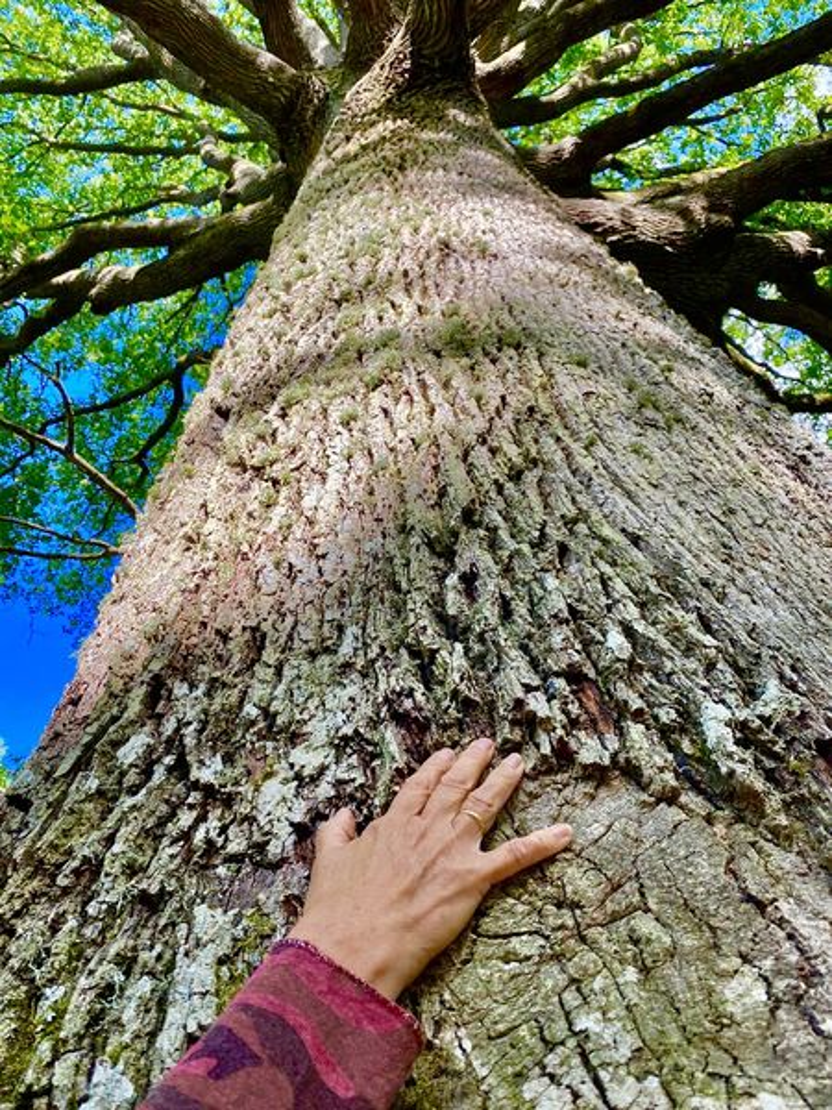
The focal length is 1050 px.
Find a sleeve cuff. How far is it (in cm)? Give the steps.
Position in the image: (357, 983)
Endpoints: (285, 938), (424, 1036)
Size in the image = sqrt((424 - 285)^2 + (1036 - 938)^2) = 170 px
Actual size: about 9.5 cm
Distance from the camera = focal length * actual size / size in the image = 1050 * 9.5 / 170 = 58.7 cm
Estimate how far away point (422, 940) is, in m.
0.619
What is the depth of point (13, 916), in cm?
69.9
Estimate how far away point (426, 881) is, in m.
0.643
